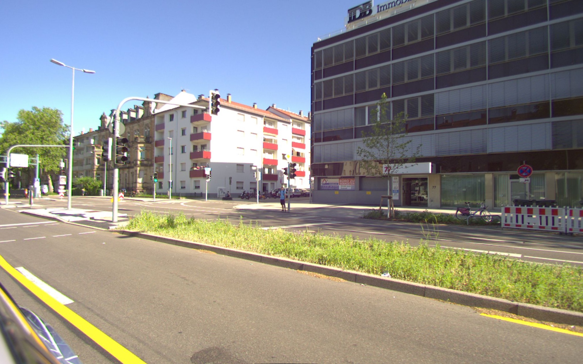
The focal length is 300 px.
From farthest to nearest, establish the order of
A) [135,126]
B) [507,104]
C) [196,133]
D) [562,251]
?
[135,126]
[196,133]
[507,104]
[562,251]

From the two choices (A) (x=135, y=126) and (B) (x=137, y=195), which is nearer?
(B) (x=137, y=195)

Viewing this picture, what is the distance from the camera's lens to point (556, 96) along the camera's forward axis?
20.2m

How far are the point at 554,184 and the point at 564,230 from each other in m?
11.7

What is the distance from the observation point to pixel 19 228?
11.9 meters

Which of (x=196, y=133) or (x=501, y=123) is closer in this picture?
(x=501, y=123)

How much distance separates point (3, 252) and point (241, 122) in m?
44.8

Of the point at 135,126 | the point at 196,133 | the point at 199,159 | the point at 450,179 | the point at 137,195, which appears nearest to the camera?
the point at 450,179

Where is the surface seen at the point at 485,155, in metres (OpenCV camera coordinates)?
(14.91, -1.88, 22.72)

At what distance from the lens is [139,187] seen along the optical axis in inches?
2094

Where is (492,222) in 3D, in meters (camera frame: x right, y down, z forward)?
(10.18, 1.99, 15.04)

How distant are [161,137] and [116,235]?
48540 mm

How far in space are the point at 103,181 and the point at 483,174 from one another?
226 ft

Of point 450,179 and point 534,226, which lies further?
point 450,179

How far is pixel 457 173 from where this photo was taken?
23.8m

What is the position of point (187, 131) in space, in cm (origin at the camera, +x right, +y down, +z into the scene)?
(-1549, -750, 4728)

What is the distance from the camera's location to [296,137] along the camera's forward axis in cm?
6084

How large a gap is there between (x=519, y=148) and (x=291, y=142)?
41168 millimetres

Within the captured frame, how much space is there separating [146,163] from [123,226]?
46.1 meters

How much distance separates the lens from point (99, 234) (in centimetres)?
1006

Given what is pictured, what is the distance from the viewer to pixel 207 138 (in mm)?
45142

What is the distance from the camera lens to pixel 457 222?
15.4 m

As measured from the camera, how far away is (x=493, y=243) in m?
8.71
